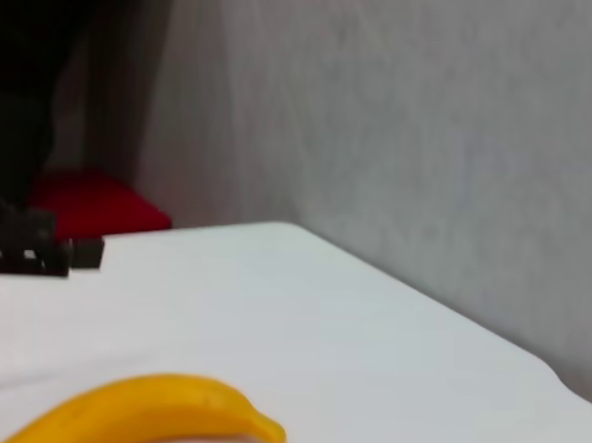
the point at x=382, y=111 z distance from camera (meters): 0.801
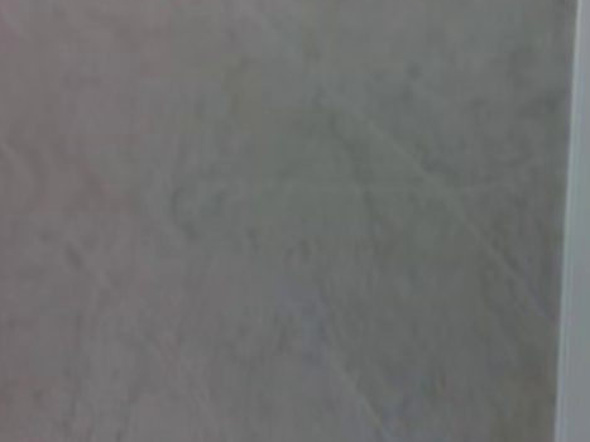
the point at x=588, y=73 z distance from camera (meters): 0.602
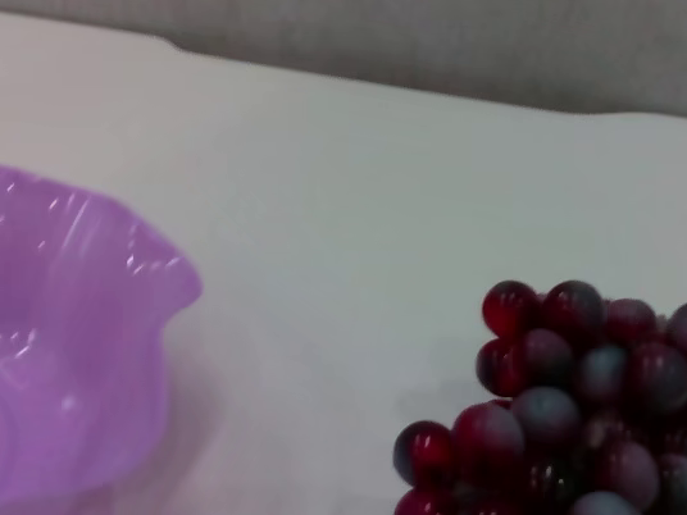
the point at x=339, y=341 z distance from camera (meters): 0.347
